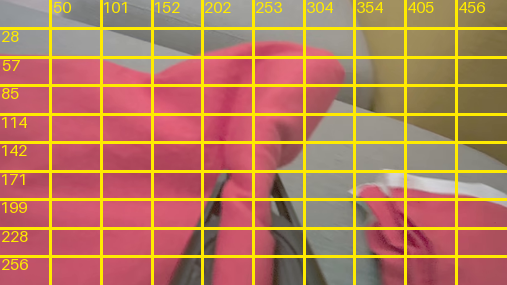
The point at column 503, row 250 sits 7.3 in from the camera.
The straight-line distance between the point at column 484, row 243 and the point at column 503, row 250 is 0.6 in.
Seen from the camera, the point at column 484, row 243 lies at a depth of 7.3 in.
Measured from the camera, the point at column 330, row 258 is 7.3 in away.
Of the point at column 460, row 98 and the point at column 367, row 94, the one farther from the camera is the point at column 367, row 94.
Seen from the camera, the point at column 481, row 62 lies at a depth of 16.5 in.
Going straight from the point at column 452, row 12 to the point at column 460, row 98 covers 5.1 in.
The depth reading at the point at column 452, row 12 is 18.0 in.
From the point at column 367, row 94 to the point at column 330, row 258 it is 16.5 in.
